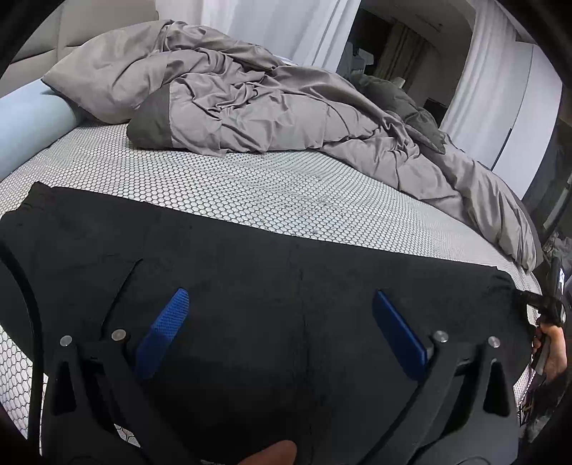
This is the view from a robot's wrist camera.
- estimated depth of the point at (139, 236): 7.7 in.
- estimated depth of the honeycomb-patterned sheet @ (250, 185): 14.4 in.
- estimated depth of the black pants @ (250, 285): 7.8 in.
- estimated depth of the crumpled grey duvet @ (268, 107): 19.9 in.
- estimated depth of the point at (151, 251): 7.4 in.
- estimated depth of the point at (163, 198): 10.9 in.
